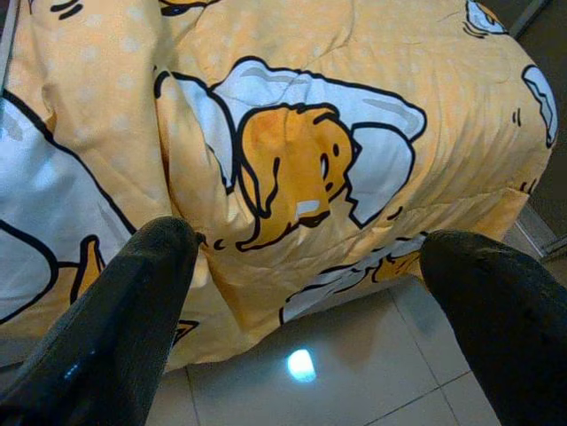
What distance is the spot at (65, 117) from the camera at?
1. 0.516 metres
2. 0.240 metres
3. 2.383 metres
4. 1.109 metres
2

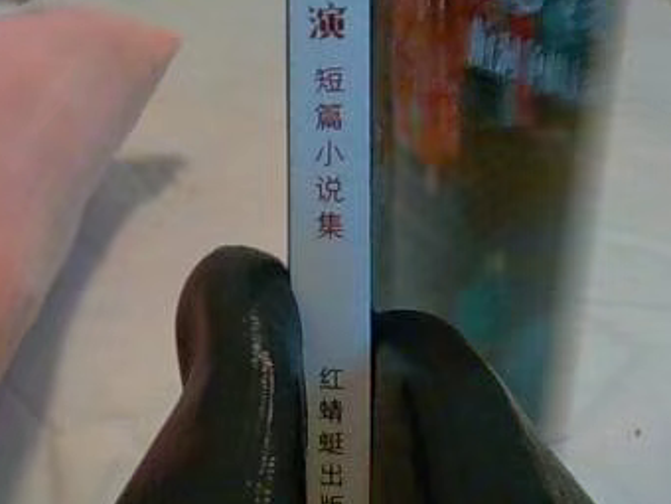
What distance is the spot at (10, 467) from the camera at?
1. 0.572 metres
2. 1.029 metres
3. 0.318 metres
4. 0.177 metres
3

